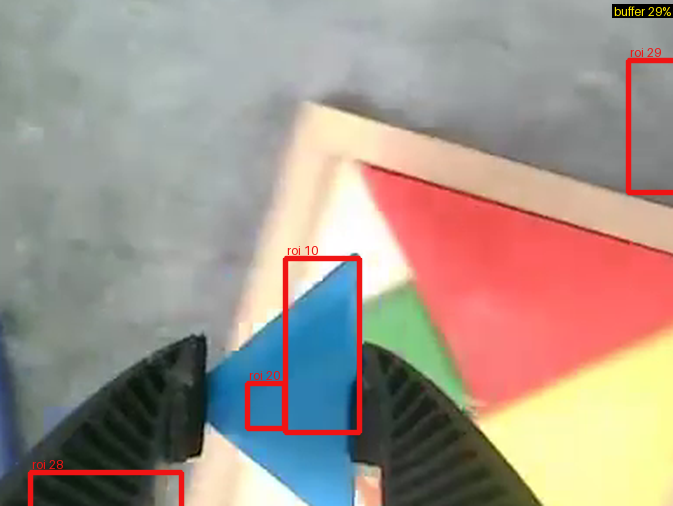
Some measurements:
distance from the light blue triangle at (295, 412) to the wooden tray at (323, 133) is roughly 9.4 centimeters
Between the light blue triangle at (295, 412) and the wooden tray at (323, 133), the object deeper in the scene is the wooden tray.
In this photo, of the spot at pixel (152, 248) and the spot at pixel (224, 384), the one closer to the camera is the spot at pixel (224, 384).
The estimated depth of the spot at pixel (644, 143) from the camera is 20.4 centimeters.
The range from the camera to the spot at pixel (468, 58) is 20.2 centimeters.
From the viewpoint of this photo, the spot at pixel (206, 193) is 21.1 centimeters away.
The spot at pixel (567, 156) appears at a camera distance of 20.7 centimeters.
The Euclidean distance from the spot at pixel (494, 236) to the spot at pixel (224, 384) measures 10.2 centimeters.
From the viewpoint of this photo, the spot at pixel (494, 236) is 20.5 centimeters away.
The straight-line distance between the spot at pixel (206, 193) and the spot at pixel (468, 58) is 7.6 centimeters.
